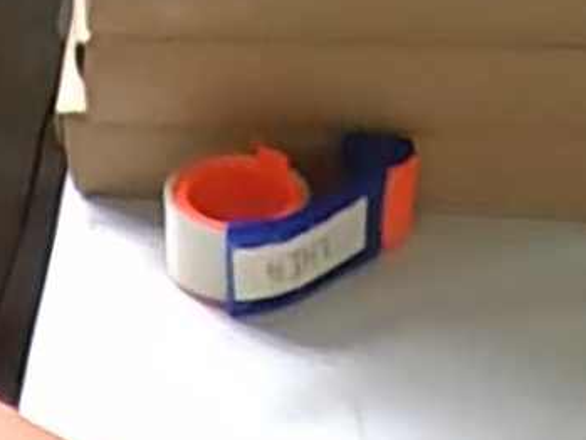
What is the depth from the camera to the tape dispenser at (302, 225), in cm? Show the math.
Edge pixels: (163, 242), (416, 195)
True span parallel to the image plane ~ 15.0 cm
Span in pixels = sqrt((416 - 163)**2 + (242 - 195)**2) = 257 px
Focal length ~ 1330 px
Depth = focal length * true span / span in pixels = 1330 * 15.0 / 257 = 77.6 cm
